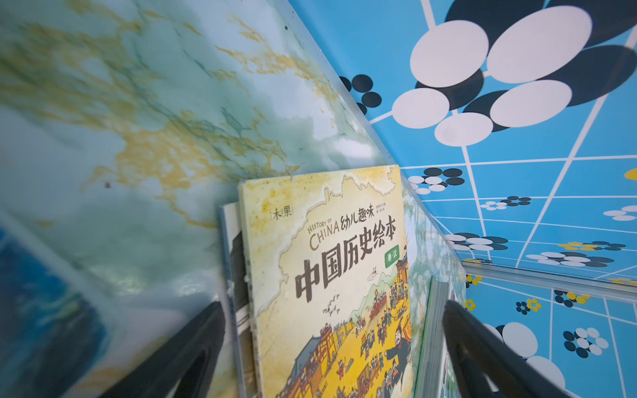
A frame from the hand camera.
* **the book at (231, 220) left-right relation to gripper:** left
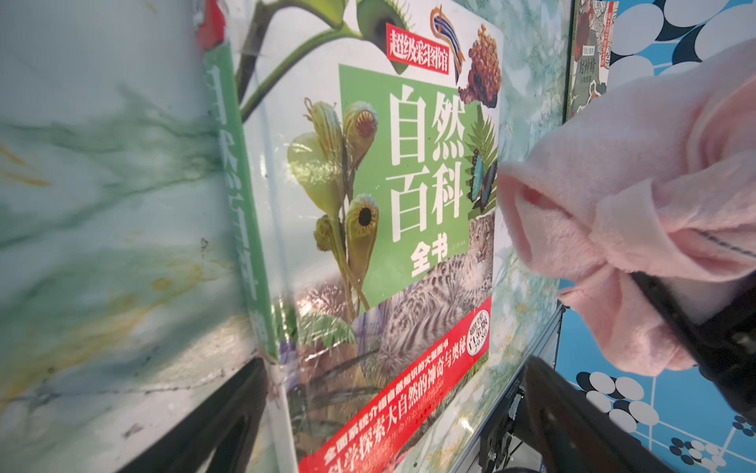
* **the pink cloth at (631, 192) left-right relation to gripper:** right
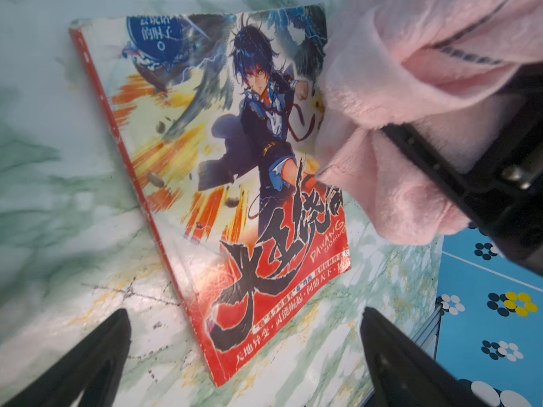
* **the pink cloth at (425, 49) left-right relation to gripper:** right
